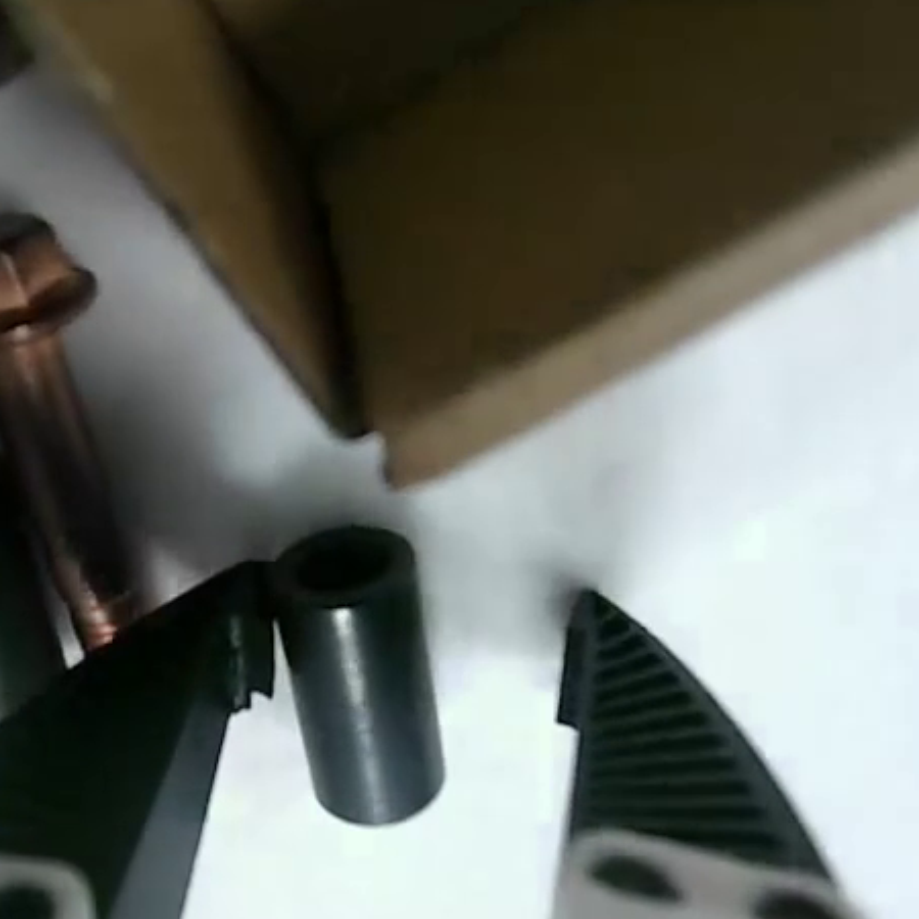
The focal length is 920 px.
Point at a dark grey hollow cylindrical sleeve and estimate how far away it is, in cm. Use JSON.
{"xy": [360, 679], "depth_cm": 12.4}
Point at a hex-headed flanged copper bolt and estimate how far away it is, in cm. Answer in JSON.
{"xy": [33, 413], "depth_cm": 11.0}
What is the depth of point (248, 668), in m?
0.125
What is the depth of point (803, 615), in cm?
14.6
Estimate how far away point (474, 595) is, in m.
0.145
